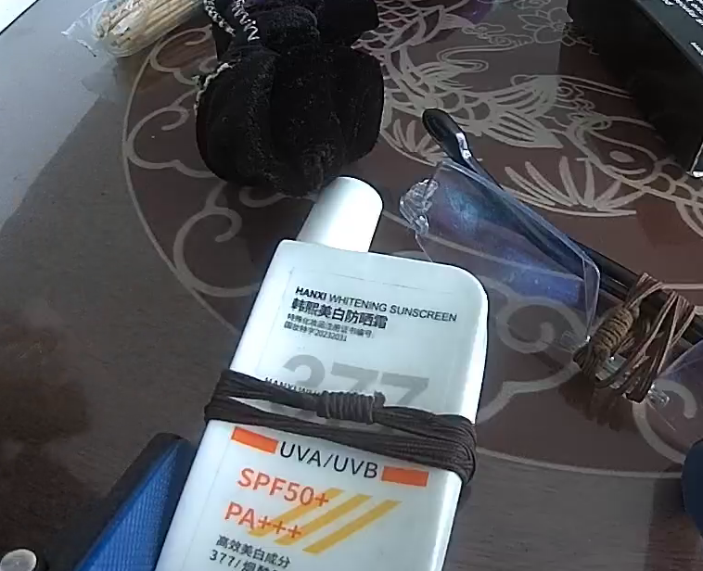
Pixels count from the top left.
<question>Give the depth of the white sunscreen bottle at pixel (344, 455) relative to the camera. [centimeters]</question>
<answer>9.7 centimeters</answer>
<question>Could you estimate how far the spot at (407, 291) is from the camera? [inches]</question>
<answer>4.5 inches</answer>
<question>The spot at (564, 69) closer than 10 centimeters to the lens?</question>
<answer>No</answer>
